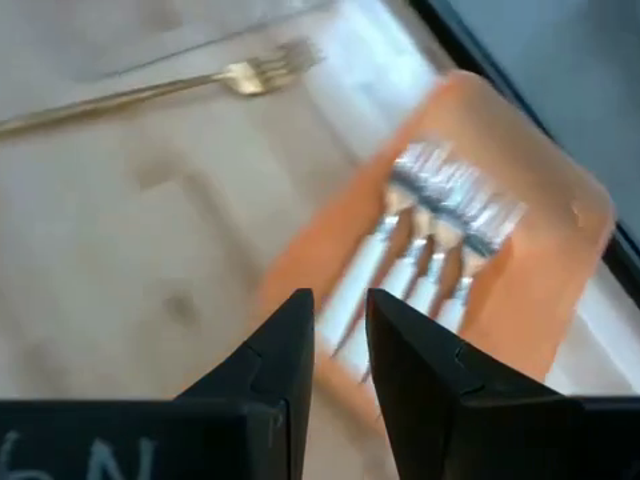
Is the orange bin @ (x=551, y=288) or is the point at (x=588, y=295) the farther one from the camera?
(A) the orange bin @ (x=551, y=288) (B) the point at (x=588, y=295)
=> (B) the point at (x=588, y=295)
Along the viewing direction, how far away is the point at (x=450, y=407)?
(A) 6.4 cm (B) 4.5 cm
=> (A) 6.4 cm
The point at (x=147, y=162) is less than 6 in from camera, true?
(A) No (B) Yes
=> (A) No
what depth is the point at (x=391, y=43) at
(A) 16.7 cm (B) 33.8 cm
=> (B) 33.8 cm
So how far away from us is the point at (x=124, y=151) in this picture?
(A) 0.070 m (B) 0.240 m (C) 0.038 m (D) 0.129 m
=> (B) 0.240 m
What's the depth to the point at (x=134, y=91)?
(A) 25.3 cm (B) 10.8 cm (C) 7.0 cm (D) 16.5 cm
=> (A) 25.3 cm
